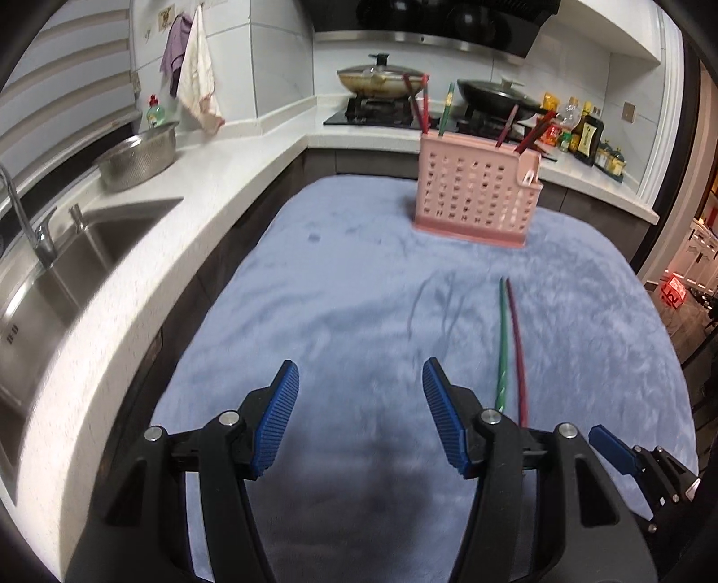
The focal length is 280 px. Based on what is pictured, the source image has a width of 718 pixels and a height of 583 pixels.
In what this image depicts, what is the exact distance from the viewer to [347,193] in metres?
0.50

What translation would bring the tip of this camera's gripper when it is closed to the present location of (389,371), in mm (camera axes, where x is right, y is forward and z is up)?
(28, 113, -38)

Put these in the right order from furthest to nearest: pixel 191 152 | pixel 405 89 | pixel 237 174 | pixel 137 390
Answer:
pixel 405 89
pixel 191 152
pixel 237 174
pixel 137 390

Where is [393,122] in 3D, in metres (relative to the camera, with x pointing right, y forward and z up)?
(0.108, 0.746, 0.530)

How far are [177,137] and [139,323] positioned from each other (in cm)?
79.2

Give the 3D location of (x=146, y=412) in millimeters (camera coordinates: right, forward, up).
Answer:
(-243, 224, -139)

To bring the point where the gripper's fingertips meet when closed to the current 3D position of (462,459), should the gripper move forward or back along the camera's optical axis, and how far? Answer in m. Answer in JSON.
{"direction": "back", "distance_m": 0.069}

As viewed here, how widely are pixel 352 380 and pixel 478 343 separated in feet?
0.44

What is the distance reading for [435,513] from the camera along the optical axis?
0.496 feet

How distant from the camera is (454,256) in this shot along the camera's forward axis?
363 mm

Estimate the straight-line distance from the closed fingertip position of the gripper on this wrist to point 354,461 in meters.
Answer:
0.11

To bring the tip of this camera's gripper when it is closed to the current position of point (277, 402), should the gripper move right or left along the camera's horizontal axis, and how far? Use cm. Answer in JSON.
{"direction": "left", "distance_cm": 2.8}

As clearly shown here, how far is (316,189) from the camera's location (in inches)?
20.76

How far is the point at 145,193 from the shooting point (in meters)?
0.45

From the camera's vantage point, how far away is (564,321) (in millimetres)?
274

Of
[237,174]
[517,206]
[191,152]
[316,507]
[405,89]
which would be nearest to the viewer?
[316,507]

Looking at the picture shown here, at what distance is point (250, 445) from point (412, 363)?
0.666ft

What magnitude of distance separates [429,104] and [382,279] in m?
1.10

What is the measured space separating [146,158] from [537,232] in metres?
0.87

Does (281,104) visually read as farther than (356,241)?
Yes

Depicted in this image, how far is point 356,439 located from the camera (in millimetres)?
200

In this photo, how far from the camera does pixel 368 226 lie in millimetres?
415

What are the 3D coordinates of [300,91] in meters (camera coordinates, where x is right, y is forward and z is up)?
(-0.235, 0.886, 0.812)

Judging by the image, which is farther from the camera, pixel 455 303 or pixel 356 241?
pixel 356 241

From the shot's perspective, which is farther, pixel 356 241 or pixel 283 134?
pixel 283 134

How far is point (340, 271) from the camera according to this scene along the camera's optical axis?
1.117 feet

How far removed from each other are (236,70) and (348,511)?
92.2 cm
